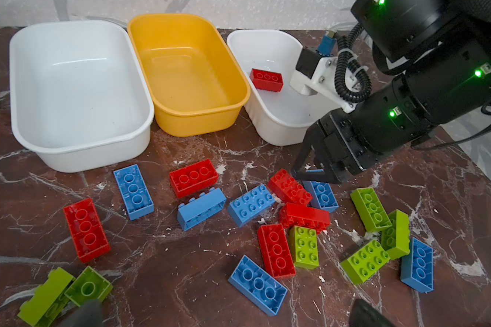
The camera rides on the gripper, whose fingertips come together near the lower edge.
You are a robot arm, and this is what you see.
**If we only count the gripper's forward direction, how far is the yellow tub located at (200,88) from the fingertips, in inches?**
17.1 inches.

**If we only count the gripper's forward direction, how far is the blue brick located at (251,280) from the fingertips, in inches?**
6.0 inches.

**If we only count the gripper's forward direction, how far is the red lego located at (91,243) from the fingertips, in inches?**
6.3 inches.

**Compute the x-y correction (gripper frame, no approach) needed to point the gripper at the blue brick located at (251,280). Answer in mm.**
35 millimeters right, 154 millimeters down.

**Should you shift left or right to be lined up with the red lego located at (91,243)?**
Left.

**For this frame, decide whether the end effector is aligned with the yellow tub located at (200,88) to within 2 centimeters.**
No.

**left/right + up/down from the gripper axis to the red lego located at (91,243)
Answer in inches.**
5.8 inches left, 4.1 inches down.

